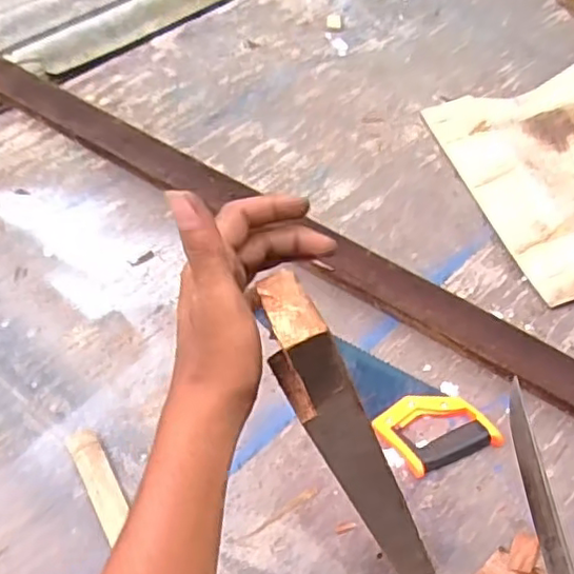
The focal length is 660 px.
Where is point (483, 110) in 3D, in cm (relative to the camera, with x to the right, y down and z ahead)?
(37.1, -31.6, 125.5)

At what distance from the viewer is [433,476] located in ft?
2.550

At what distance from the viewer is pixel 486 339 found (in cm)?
85.1

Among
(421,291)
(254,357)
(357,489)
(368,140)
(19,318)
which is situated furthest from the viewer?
(368,140)

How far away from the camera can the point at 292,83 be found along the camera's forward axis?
1.357 meters

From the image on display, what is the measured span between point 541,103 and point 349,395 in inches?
40.91

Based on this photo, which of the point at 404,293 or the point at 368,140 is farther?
the point at 368,140

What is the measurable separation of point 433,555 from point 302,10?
47.13 inches

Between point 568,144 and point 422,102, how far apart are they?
281 millimetres

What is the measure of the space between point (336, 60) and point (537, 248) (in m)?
0.617

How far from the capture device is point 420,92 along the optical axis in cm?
132.4

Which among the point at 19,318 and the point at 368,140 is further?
the point at 368,140

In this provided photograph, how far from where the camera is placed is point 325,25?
1.484 metres

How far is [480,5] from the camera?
1515mm

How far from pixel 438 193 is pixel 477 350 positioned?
363 mm

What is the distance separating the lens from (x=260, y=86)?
1359 mm

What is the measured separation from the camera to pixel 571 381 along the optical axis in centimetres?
78.7

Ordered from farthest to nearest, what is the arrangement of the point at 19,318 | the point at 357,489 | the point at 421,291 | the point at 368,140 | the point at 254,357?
1. the point at 368,140
2. the point at 19,318
3. the point at 421,291
4. the point at 357,489
5. the point at 254,357

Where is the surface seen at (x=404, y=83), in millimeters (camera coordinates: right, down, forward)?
(240, -377, 1349)

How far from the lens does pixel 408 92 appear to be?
4.343 feet

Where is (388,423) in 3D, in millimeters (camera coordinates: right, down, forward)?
(132, 176, 825)

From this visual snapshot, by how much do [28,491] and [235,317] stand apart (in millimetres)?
586
